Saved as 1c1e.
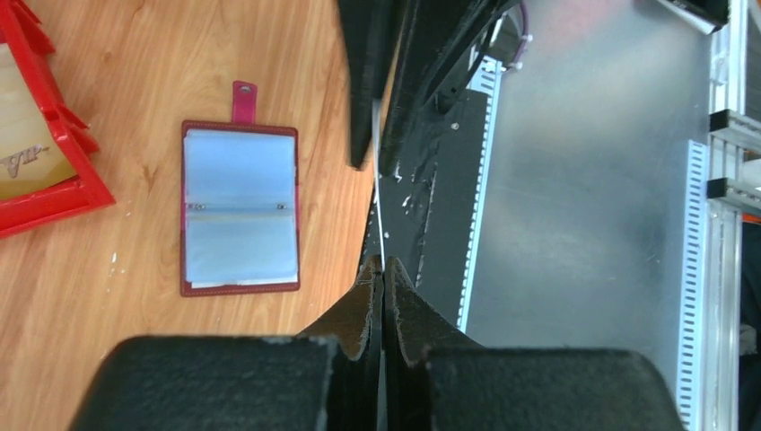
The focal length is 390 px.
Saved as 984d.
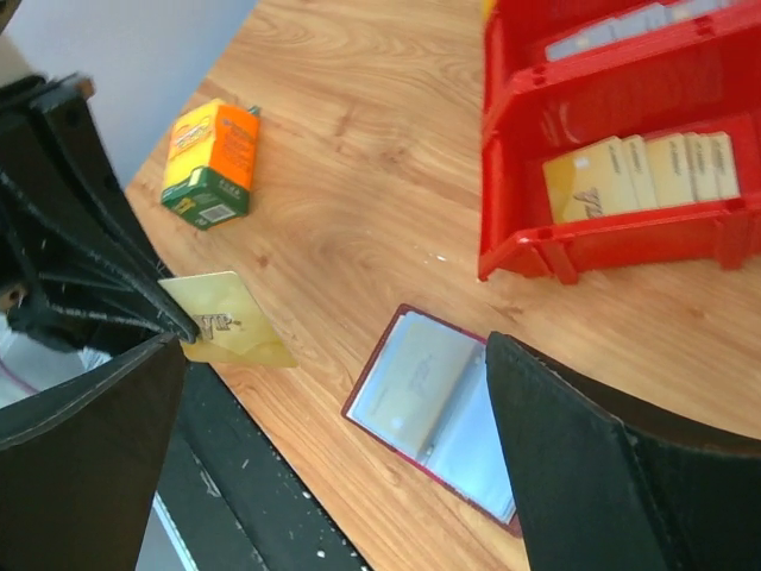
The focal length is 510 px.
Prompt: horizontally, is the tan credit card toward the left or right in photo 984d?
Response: right

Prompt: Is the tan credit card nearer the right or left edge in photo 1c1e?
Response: left

